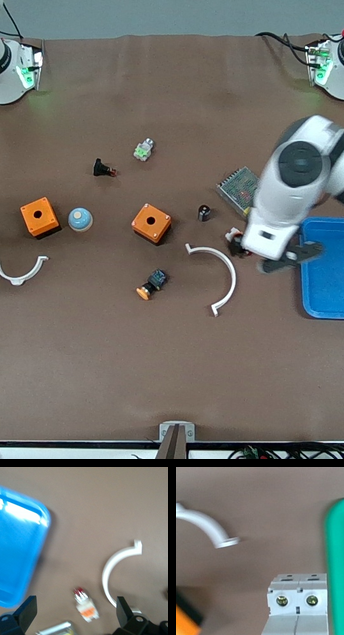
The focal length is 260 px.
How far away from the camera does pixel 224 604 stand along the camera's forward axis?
0.45m

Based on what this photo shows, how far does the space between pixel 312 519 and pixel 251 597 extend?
0.16 metres

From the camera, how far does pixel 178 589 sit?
450mm

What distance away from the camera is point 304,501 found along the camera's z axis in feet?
1.21

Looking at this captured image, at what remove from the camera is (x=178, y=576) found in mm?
441

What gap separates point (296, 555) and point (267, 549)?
4.5 cm

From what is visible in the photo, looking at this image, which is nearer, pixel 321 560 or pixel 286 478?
pixel 286 478

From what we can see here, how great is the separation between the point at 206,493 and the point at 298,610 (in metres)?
0.28

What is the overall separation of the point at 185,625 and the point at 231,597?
7.8 cm

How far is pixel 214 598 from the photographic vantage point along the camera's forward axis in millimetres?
447

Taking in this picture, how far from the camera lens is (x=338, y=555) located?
375 millimetres

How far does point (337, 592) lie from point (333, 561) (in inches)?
2.05

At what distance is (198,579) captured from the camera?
438 mm

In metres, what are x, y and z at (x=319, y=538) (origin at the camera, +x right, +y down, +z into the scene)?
(0.087, -0.019, 0.384)

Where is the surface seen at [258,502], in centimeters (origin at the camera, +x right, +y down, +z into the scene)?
(0.0, -6.7, 38.0)

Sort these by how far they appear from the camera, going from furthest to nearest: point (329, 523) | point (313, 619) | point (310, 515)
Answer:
point (310, 515) > point (329, 523) > point (313, 619)

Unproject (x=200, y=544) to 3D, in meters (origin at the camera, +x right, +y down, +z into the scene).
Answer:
(-0.086, -0.008, 0.416)

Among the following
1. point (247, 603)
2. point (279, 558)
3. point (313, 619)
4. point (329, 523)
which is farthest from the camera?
point (247, 603)

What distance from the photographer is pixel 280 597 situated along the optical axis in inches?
6.11

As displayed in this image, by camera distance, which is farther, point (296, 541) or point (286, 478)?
point (296, 541)

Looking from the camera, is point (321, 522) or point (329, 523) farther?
point (321, 522)

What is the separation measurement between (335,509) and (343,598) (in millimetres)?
149

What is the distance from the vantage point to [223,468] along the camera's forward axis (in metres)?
0.37
